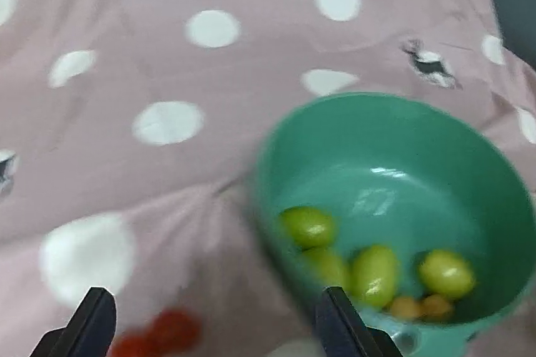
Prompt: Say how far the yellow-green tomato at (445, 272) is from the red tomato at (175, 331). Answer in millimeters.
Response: 187mm.

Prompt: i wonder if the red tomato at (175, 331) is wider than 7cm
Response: Nope.

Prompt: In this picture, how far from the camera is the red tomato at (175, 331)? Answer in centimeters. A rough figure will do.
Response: 22cm.

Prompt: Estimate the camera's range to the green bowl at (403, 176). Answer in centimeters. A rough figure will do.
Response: 32cm.

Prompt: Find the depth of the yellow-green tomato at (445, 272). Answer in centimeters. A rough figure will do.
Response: 23cm.

